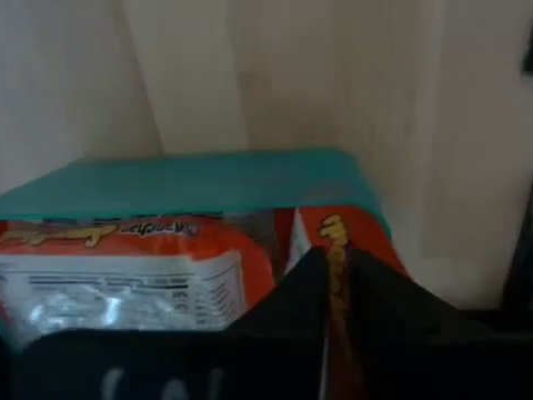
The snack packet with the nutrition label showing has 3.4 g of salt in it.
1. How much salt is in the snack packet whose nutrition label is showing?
It has 3.4 g of salt in it.
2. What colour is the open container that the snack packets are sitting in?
The container is teal.
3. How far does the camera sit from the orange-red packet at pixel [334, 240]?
About 10.6cm.
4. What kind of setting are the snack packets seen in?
A bin against a pale wooden surface
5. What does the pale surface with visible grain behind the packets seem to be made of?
Light-coloured wood
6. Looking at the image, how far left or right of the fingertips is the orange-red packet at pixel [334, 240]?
0.3cm to the left.
